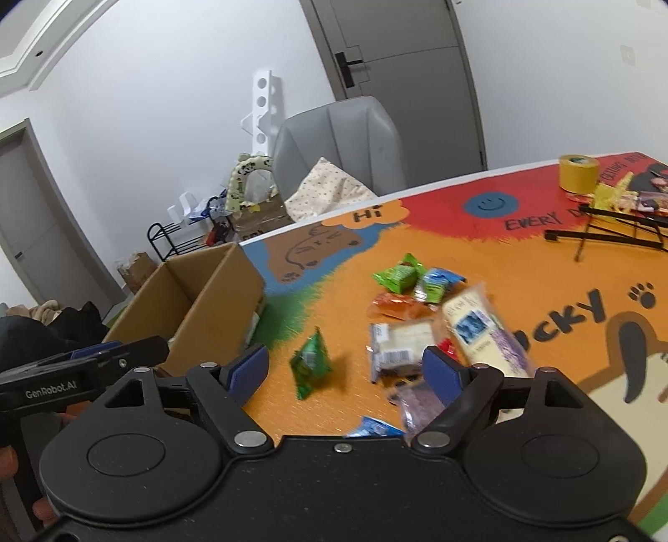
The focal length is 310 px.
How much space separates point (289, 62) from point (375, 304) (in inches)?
71.85

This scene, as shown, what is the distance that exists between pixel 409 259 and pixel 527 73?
1.236m

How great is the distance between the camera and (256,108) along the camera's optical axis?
1.650 metres

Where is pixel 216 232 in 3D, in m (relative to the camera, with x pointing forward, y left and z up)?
(2.069, 0.890, 0.311)

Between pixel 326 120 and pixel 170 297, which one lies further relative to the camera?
pixel 326 120

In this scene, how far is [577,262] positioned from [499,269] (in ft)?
0.351

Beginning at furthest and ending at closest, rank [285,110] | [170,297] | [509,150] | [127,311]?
1. [285,110]
2. [509,150]
3. [170,297]
4. [127,311]

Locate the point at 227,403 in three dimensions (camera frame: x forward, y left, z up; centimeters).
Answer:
(7.0, 2.9, -3.2)

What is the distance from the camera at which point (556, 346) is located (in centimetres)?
24.0

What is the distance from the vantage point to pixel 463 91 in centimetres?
162.3

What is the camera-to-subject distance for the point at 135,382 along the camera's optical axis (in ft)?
0.248

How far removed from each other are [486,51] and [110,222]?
119.42 inches

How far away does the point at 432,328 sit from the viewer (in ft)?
0.945

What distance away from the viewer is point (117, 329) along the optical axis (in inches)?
12.84

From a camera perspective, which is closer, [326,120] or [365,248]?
[365,248]

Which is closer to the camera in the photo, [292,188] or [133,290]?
[292,188]

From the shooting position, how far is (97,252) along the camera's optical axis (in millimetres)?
2192

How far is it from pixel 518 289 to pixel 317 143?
37.29 inches

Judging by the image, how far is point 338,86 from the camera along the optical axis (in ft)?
5.396

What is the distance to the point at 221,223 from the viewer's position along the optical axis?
6.898 ft

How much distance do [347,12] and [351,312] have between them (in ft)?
6.137

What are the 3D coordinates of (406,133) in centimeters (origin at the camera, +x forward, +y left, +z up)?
(182.3, -40.7, 91.3)

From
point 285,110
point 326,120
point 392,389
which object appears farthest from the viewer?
point 285,110
